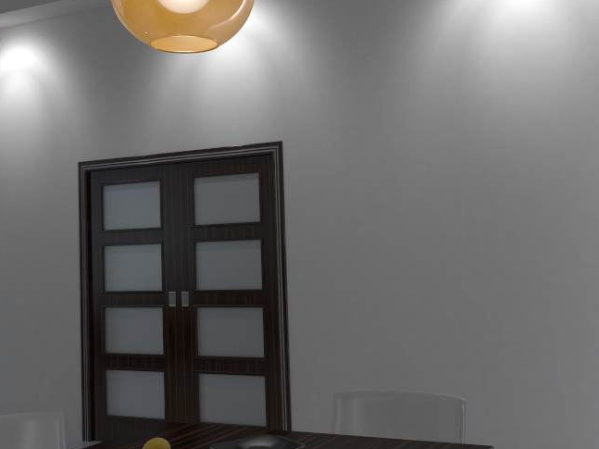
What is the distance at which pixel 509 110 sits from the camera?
4.68m

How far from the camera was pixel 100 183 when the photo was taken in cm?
614

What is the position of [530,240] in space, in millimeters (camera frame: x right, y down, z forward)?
(1307, 89, 4619)

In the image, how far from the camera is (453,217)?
190 inches

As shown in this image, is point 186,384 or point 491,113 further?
point 186,384

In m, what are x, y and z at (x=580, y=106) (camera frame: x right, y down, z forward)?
(1.56, -0.65, 4.49)

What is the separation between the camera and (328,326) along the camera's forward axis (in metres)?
5.22

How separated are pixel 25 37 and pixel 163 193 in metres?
1.85

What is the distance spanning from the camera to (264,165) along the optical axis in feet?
18.0

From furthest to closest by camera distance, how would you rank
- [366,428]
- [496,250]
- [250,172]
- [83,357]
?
[83,357], [250,172], [496,250], [366,428]

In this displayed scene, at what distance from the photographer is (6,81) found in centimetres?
660

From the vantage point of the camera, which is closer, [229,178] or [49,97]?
[229,178]

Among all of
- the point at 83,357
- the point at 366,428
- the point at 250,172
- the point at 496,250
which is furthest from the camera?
the point at 83,357

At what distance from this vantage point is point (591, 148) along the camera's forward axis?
14.6 ft

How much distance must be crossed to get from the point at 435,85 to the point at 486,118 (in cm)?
38

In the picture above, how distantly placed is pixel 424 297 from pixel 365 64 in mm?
1496

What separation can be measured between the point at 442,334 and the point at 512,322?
429mm

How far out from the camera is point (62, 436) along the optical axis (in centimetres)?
292

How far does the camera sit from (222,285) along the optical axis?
18.5 feet

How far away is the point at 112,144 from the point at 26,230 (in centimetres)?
105

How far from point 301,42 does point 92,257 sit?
2.28m

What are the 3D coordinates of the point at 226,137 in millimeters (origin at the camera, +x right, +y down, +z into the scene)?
(-498, -595, 5603)

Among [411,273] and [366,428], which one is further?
[411,273]
